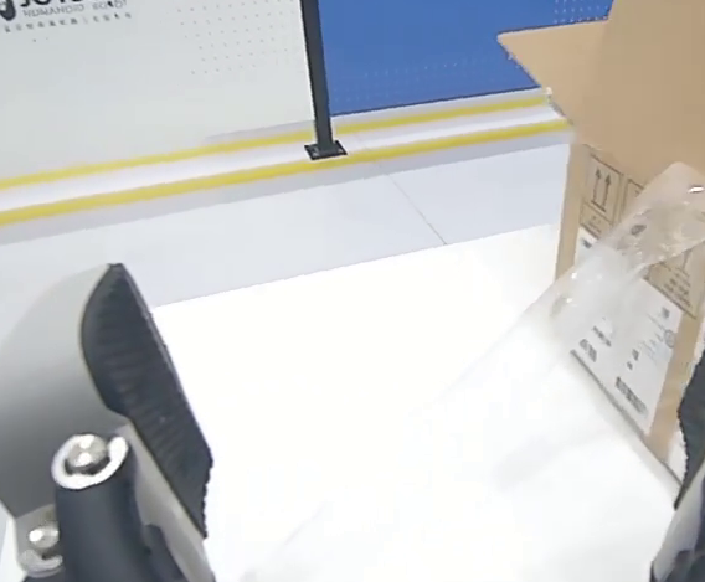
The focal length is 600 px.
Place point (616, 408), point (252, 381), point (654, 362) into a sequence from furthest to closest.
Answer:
point (252, 381), point (616, 408), point (654, 362)

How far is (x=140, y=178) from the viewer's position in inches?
83.07

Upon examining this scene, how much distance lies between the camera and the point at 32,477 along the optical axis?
3.29 inches

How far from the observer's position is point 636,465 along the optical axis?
0.34 meters

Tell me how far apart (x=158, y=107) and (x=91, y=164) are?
31.4cm

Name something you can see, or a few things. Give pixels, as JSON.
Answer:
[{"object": "clear plastic strip", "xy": [651, 225]}]

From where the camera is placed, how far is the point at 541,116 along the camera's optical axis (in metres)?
2.43

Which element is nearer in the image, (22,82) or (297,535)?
(297,535)

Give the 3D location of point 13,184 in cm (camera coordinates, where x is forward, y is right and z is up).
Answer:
(210.2, -115.2, 36.3)

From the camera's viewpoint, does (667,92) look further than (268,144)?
No

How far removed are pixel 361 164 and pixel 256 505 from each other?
1916mm

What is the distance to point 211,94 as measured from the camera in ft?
6.92

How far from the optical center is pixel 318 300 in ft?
1.64

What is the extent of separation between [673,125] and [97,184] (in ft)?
6.86

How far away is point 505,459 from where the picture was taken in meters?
0.36

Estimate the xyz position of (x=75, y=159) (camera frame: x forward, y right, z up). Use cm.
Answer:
(211.4, -95.1, 45.3)

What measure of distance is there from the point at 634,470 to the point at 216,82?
2.04 meters

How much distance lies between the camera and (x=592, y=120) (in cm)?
34.7
